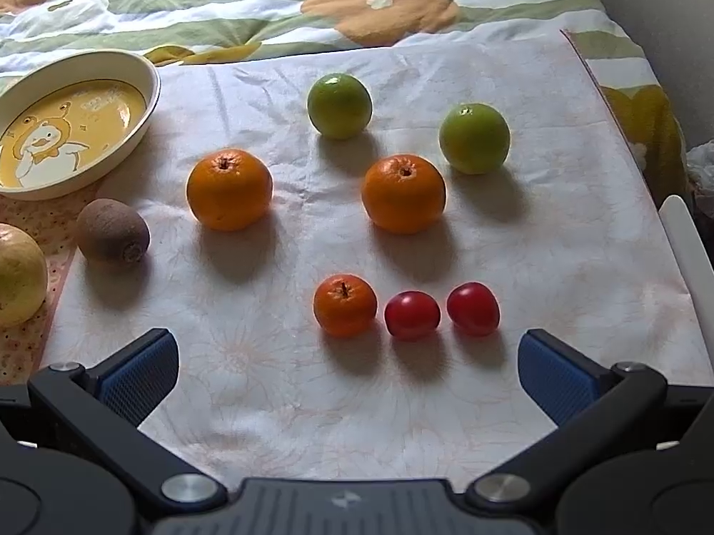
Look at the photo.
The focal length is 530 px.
Does moving the kiwi at (113, 235) a short way to the right in the image take it farther from the small red tomato at (473, 309)? Answer in JSON. -> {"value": "no"}
If the image were flipped so that left becomes right, which side of the small red tomato at (473, 309) would the kiwi at (113, 235) be on, left or right? Answer in JSON. -> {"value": "right"}
Which way should the camera pan to bring the pale cloth at (565, 235) to the middle of the frame: left or right? Answer in JSON. -> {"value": "right"}
